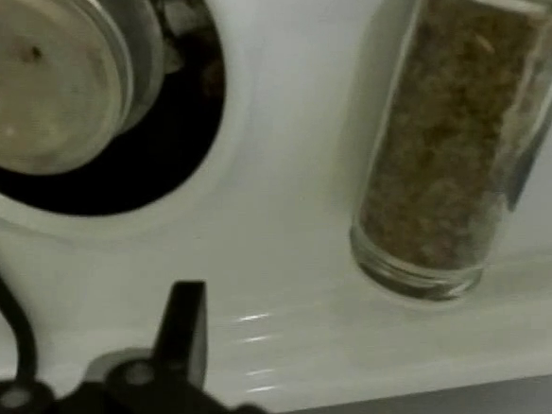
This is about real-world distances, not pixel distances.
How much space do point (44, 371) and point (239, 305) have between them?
82 mm

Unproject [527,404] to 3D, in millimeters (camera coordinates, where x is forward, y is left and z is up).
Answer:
(272, -99, -78)

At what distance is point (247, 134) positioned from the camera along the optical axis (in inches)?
8.53

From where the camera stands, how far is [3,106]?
0.651ft

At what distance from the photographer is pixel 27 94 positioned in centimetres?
19.6

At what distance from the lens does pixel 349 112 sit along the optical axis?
21.0 centimetres

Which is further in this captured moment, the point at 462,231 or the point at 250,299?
the point at 250,299

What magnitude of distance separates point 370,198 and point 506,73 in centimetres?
5.1

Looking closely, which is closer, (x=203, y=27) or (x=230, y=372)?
(x=203, y=27)

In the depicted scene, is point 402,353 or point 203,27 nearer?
point 203,27

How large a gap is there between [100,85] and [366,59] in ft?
0.248

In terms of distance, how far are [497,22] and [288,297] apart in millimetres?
122

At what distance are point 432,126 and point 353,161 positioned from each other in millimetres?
45

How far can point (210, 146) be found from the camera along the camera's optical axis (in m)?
0.221

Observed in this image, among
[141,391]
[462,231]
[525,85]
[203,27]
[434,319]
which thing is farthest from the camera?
[434,319]

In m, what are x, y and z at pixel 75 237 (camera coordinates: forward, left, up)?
(0.242, 0.071, -0.011)

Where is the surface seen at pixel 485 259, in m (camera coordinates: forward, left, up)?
(0.194, -0.058, -0.015)

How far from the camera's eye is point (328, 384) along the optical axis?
0.791 feet

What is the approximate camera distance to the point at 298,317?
246 millimetres

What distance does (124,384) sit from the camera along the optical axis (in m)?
0.111

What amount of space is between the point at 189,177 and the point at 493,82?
10.2cm

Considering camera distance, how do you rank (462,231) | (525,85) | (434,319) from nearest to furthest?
(525,85)
(462,231)
(434,319)

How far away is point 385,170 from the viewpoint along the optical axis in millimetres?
189
